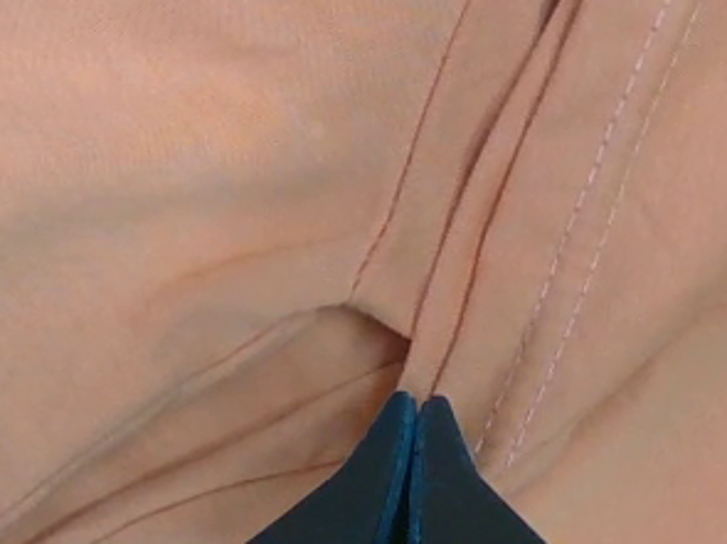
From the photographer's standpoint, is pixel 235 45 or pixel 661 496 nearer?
pixel 235 45

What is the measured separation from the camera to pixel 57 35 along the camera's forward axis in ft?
0.49

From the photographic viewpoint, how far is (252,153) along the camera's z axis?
151mm

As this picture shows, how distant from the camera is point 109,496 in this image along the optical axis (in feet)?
0.55

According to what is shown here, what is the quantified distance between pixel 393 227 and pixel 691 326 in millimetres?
59

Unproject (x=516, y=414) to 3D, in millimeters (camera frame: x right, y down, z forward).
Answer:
(25, 23, 156)

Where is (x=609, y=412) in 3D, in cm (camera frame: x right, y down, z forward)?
(4.5, 2.6, 17.4)

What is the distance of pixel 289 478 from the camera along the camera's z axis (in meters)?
0.17

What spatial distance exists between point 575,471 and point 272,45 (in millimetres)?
93

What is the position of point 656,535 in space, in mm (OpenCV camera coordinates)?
(57, 51, 181)

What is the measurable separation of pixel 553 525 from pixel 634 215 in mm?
63

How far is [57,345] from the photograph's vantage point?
0.513 feet

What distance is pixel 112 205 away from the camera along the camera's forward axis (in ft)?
0.50

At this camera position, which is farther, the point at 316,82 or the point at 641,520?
the point at 641,520

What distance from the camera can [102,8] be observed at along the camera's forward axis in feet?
0.49

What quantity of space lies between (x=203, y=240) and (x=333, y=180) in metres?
0.02

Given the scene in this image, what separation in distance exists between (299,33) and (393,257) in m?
0.04

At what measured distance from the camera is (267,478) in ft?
0.55

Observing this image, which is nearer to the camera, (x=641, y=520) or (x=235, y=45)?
(x=235, y=45)

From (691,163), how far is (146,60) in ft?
0.28

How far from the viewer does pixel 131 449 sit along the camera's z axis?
16.5 cm
